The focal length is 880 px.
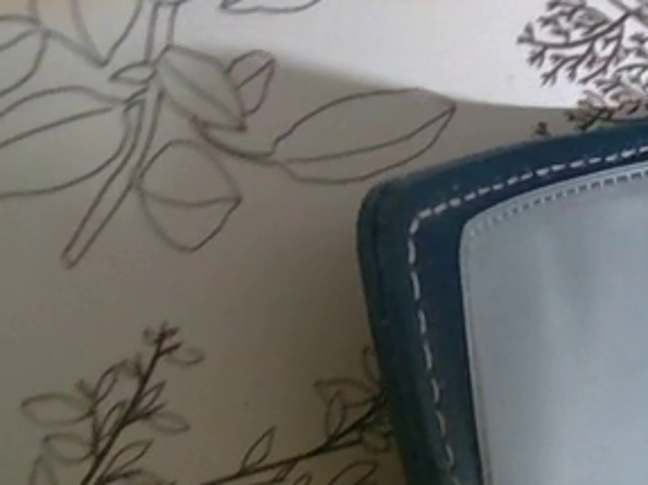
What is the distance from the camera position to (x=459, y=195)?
83 mm

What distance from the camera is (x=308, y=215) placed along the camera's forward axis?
0.09m

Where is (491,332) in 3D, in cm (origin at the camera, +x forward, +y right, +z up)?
(8.7, 1.7, -0.9)

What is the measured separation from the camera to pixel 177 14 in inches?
3.26

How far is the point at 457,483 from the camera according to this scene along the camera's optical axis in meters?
0.08

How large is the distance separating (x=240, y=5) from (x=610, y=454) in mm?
62

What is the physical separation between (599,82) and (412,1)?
1.01 inches

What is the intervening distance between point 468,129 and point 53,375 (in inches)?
1.87

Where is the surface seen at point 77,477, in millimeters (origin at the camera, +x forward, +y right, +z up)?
(81, -21, -21)

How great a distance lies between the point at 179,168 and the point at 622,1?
2.20 inches

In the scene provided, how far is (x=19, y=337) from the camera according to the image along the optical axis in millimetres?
79

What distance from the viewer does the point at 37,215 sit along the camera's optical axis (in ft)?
0.26

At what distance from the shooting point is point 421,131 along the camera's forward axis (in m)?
0.09

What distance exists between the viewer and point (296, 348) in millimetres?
88

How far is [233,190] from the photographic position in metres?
0.09

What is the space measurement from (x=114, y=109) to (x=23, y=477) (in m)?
0.03

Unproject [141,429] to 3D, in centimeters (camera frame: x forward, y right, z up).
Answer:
(8.3, -1.6, -1.7)

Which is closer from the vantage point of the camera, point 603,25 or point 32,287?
point 32,287
